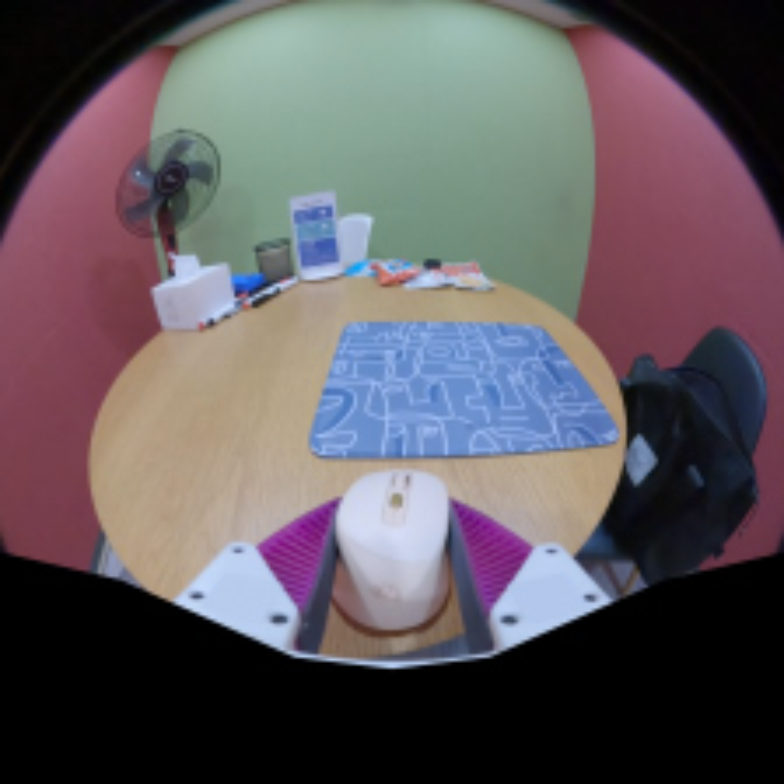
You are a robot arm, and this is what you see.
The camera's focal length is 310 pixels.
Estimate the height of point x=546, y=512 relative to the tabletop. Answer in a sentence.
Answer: Point x=546, y=512 is 0.0 in above the tabletop.
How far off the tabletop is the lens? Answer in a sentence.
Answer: The camera is 7.6 in above the tabletop.
